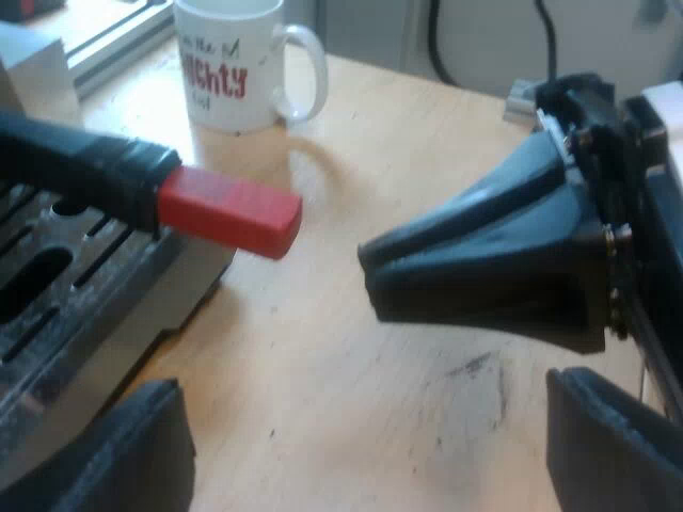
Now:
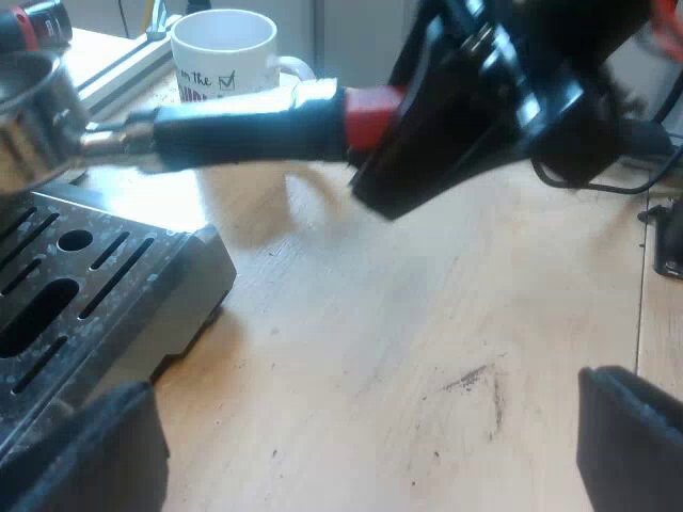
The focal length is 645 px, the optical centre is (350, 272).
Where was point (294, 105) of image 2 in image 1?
moved
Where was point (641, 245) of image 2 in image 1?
hidden
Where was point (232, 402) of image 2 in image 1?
[229, 381]
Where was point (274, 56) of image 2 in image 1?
[281, 25]
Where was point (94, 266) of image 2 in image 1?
[90, 233]
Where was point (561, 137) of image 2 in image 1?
moved
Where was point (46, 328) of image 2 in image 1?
[38, 296]
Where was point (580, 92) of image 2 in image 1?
moved
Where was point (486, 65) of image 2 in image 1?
moved
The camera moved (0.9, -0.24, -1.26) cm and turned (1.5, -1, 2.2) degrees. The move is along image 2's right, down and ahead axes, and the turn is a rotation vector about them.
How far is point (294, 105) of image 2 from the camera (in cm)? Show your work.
Same point in image 1: it moved, so can't triangulate
Depth by eye ~ 23.7 cm
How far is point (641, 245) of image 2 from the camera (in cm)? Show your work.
Same point in image 1: hidden, so can't triangulate
Depth by eye ~ 47.5 cm
